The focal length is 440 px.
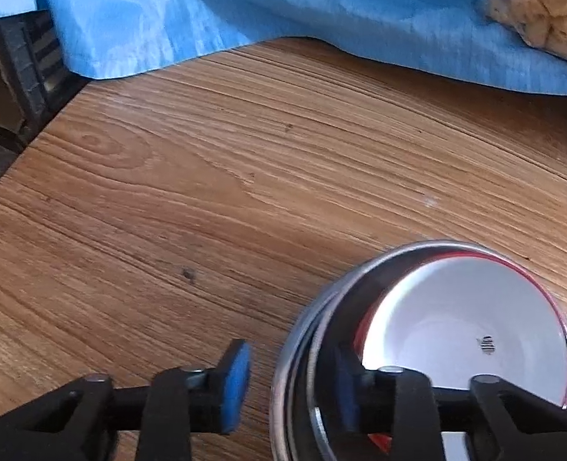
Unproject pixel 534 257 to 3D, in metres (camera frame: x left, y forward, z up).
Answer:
(-0.166, 0.258, -0.017)

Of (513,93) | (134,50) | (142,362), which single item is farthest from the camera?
(513,93)

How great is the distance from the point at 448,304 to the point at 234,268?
0.124 metres

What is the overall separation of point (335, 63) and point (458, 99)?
0.352 feet

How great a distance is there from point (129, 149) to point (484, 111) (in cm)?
27.9

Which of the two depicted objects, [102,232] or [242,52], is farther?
[242,52]

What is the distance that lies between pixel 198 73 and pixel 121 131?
0.082 meters

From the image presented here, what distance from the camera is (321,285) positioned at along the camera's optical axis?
0.788 feet

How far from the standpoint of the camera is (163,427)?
73 millimetres

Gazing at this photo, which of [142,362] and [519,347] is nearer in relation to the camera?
[519,347]

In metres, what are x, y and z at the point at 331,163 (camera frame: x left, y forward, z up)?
(-0.031, 0.289, 0.044)

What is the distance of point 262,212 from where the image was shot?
26.4 cm

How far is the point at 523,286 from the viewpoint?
0.157 m

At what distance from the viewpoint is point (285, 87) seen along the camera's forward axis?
328mm

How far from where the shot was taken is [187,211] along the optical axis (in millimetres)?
261

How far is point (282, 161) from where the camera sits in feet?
0.942

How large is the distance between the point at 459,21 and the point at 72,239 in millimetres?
299

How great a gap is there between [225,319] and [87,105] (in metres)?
0.205

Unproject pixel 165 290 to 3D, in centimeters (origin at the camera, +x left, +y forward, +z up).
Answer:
(6.5, 23.3, -3.2)

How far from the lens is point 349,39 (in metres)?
0.318

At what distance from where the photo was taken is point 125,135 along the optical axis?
0.956 ft

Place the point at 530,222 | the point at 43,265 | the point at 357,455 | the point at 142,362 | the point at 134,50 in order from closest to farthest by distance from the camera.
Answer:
1. the point at 357,455
2. the point at 142,362
3. the point at 43,265
4. the point at 530,222
5. the point at 134,50

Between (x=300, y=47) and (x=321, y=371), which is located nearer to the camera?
(x=321, y=371)
